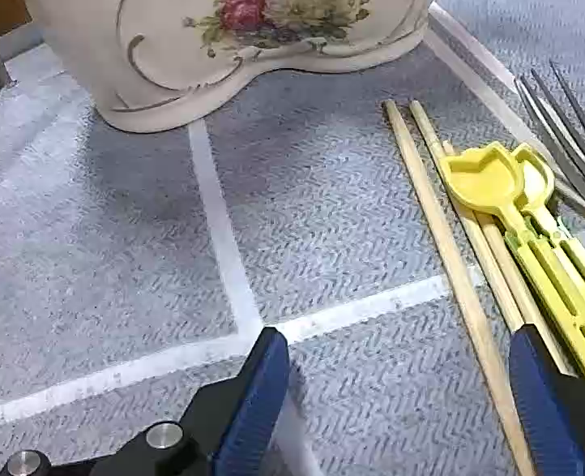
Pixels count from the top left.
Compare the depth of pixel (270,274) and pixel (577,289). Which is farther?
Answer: pixel (270,274)
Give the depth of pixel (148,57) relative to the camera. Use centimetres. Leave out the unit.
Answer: 16.4
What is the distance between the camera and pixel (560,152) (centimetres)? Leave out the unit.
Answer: 15.8
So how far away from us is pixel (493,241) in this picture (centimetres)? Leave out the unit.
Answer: 14.0
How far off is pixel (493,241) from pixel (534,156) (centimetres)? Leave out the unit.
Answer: 3.2
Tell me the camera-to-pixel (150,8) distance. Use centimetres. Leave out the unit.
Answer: 14.8
